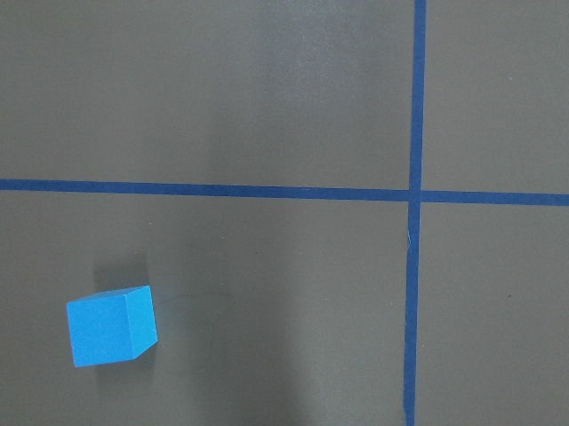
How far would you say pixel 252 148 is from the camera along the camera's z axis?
0.362 meters

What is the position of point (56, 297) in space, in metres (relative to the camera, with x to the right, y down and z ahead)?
(-0.206, 0.078, 0.370)

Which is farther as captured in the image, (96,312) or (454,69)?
(454,69)

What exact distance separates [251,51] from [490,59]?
0.207 metres

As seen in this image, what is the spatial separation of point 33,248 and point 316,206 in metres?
0.259

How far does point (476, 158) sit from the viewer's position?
35.1cm

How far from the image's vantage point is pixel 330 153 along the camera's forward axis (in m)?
0.358

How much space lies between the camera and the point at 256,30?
1.194ft

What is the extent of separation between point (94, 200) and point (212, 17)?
0.640 feet

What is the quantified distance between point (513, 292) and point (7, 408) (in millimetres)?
461

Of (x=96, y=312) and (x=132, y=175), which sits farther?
(x=132, y=175)

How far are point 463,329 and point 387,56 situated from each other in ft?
0.804

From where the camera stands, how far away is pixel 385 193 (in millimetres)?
355

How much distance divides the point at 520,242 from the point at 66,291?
0.401 meters

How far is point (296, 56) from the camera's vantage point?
36.2cm

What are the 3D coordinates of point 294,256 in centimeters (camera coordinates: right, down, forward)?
(0.9, 4.0, 35.9)

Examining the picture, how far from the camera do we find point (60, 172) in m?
0.371

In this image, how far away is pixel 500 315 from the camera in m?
0.348

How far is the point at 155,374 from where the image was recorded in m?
0.364

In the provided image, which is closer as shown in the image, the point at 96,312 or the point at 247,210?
the point at 96,312

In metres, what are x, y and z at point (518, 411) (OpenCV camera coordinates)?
(0.199, 0.170, 0.346)
